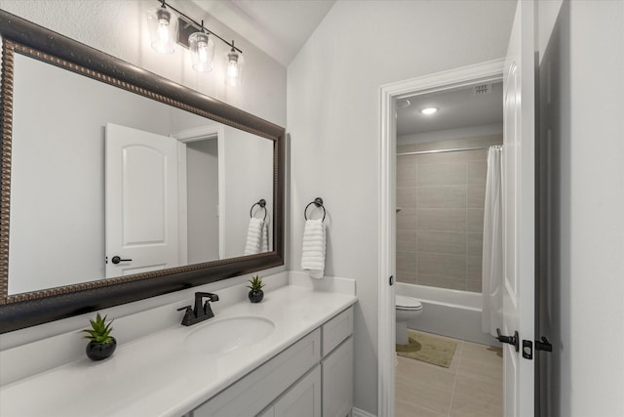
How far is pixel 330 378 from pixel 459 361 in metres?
1.65

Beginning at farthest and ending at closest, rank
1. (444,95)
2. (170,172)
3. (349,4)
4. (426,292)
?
(426,292) > (444,95) > (349,4) > (170,172)

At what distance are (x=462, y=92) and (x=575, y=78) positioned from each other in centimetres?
187

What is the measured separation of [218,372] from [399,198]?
3.32m

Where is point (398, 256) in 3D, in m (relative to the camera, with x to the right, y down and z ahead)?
(1.13, 0.63, 3.86)

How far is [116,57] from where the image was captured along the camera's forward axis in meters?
1.17

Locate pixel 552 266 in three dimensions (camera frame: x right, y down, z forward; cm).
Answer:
(82, 20, 101)

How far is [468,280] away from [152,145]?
337cm

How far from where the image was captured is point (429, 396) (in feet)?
6.97

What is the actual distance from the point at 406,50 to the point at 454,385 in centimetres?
239

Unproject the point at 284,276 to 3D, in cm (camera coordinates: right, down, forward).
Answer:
(-20, 48, 209)

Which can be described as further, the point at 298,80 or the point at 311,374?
the point at 298,80

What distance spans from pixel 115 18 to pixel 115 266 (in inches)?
38.8

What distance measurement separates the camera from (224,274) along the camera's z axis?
5.36 ft

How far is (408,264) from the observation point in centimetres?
375

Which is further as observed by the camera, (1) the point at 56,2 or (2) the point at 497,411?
(2) the point at 497,411

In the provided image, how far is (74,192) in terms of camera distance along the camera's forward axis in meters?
1.06

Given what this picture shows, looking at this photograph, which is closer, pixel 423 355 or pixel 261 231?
pixel 261 231

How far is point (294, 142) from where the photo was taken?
209 cm

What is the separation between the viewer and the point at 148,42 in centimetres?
129

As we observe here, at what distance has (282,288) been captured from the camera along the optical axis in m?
2.02

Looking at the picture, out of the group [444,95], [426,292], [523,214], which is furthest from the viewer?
[426,292]

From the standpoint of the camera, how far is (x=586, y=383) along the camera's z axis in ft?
2.26
